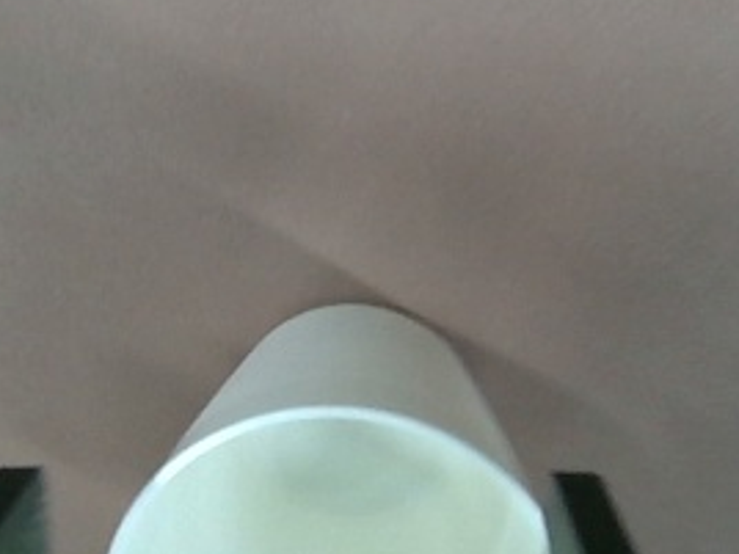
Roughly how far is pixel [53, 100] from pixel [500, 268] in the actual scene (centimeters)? 10.7 cm
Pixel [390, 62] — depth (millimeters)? 231 mm
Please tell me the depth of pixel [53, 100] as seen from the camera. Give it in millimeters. 235 mm
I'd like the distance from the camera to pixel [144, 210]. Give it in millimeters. 243 mm
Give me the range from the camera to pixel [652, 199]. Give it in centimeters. 23.9 cm
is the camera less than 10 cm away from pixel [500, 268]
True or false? False
